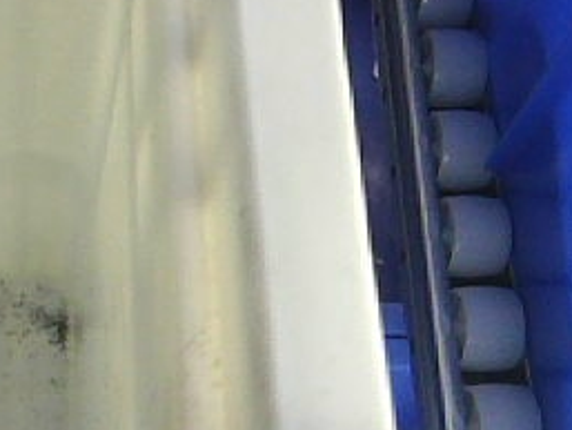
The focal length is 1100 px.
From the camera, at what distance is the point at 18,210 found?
291 mm

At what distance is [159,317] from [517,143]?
0.244 metres

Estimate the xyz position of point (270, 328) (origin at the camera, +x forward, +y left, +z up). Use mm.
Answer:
(132, 2, -14)

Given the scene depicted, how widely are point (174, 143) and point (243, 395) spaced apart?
2.27 inches

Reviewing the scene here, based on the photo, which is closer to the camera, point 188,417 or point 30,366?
point 188,417

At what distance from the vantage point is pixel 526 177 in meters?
0.404

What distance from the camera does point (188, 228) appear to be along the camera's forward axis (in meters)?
0.163

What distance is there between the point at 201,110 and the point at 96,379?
19.1cm

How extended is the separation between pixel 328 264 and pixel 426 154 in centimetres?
31.2

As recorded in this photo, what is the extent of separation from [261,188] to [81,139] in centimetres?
15.2

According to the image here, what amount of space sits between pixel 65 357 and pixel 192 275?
0.679ft

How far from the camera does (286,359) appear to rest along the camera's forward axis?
0.130 metres

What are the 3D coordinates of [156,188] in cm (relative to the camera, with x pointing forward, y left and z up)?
(18.9, 2.2, 0.5)

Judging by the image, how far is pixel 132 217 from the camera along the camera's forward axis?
0.250 metres

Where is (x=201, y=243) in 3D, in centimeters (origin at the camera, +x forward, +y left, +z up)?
(15.4, 1.2, -0.4)

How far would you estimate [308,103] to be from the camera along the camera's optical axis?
0.486 ft

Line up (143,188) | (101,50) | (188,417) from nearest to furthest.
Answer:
(188,417)
(143,188)
(101,50)

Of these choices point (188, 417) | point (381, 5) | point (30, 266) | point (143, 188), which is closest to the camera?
point (188, 417)

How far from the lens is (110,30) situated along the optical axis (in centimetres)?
25.4

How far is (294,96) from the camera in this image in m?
0.148

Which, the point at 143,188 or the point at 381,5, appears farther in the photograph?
the point at 381,5

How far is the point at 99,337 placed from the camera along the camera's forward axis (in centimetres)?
33.6
